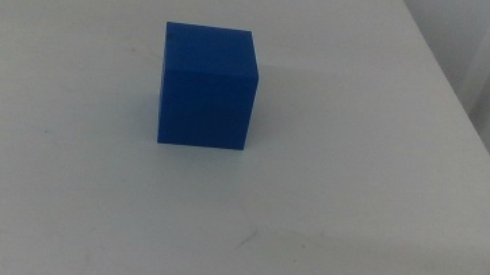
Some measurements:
**Check whether the width of the blue cube is under 23 millimetres.**
nope

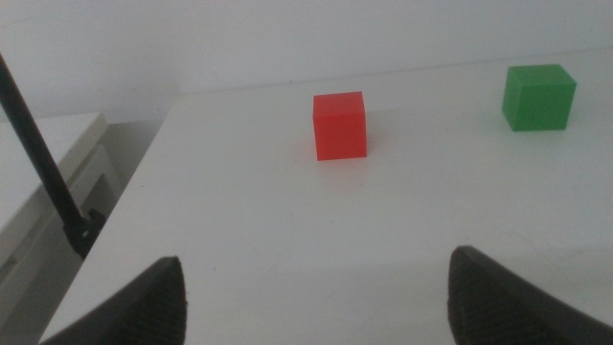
**Check whether the width of the red cube at <341, 125> is under 30 millimetres.**
nope

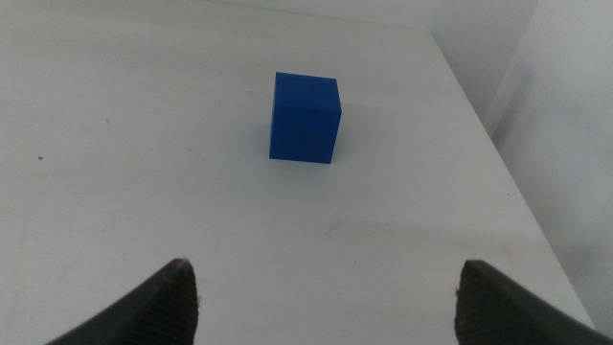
**Check whether the width of the small deep-blue cube is under 37 millimetres.**
nope

